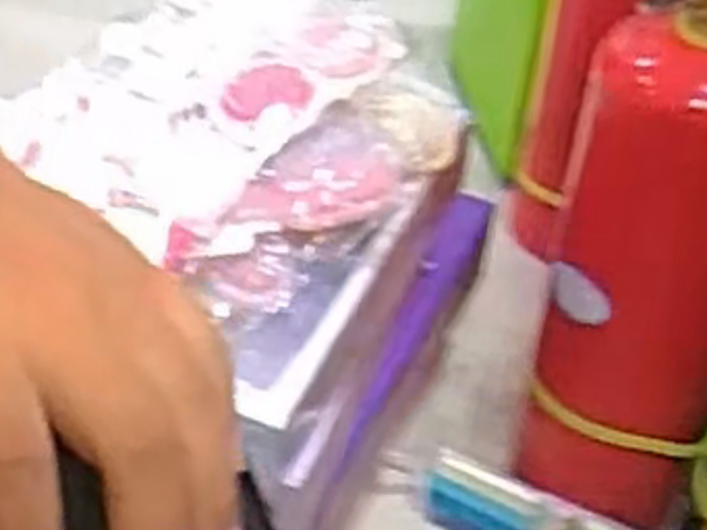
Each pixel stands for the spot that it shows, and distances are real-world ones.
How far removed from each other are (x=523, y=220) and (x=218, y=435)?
0.924 meters

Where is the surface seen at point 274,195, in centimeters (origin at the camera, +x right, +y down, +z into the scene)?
(-4.3, -3.8, 75.4)

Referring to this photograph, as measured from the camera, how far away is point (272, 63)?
80.3cm

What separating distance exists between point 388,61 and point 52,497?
517mm

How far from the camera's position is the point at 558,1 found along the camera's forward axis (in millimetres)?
1198

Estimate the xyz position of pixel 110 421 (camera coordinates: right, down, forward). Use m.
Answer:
(-0.063, 0.041, 0.357)

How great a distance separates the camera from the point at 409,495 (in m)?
1.035

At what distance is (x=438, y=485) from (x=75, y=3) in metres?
0.957

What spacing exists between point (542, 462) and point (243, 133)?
468mm

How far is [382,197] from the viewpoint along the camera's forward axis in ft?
2.561

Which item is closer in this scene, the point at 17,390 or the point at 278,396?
the point at 17,390

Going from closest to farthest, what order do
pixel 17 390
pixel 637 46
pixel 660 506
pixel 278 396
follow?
pixel 17 390
pixel 278 396
pixel 637 46
pixel 660 506

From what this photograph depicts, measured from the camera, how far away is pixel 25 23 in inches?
63.59

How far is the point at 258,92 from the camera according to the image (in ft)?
2.556

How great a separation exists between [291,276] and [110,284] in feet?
1.223

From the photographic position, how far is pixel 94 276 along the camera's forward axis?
1.273 ft

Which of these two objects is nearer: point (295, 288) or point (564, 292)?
point (295, 288)

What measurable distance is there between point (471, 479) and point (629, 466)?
140 millimetres

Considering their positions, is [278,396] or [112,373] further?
[278,396]

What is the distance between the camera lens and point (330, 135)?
0.771 metres

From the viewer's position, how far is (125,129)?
0.805 meters

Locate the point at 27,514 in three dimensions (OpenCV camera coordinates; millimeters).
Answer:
(-81, 63, 343)

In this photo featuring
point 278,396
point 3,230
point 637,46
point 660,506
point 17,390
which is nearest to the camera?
point 17,390
